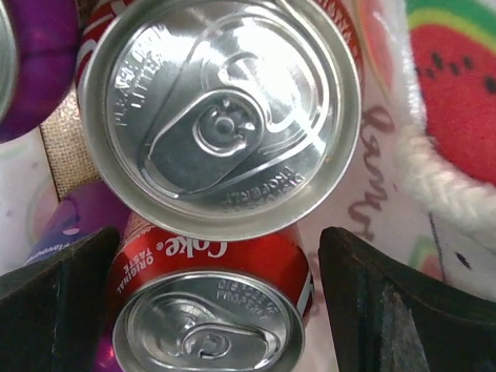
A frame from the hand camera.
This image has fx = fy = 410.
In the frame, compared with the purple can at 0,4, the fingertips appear lower.
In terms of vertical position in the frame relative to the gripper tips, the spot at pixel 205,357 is further down.
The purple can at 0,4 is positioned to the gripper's left.
